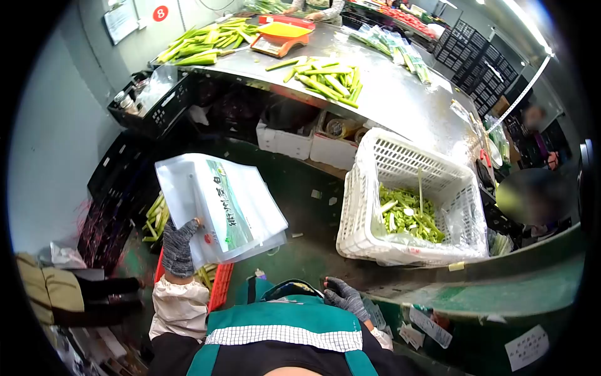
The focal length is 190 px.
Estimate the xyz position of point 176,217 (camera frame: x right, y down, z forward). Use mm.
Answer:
(-208, 47, 271)

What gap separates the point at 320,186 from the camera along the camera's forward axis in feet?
4.84

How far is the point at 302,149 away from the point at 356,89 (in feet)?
1.75

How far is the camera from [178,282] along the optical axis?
0.806 ft

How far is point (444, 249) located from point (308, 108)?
1.02 meters

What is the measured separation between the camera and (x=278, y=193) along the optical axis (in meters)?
1.46

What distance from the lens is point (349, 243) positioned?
616 millimetres

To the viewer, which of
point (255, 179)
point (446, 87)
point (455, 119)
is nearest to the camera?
point (255, 179)

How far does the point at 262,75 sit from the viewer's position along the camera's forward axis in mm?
798

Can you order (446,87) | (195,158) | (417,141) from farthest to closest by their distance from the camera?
1. (446,87)
2. (417,141)
3. (195,158)

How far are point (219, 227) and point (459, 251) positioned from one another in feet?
2.36

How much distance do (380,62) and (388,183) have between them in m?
0.85

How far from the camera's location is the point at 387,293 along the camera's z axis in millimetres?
587

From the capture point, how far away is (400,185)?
0.86 m

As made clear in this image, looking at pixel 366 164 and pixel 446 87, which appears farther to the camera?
pixel 446 87

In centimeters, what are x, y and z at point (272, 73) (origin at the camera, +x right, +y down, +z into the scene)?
(-13.5, -56.7, 81.4)

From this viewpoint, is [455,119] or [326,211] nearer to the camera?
[455,119]

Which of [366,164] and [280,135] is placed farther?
[280,135]

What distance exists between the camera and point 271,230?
0.46m

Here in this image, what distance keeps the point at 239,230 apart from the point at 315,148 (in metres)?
0.94

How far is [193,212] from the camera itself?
0.965 feet

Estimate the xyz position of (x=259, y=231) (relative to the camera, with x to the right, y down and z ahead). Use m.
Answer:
(-0.087, 0.090, 0.397)

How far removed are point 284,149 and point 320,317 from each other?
42.81 inches
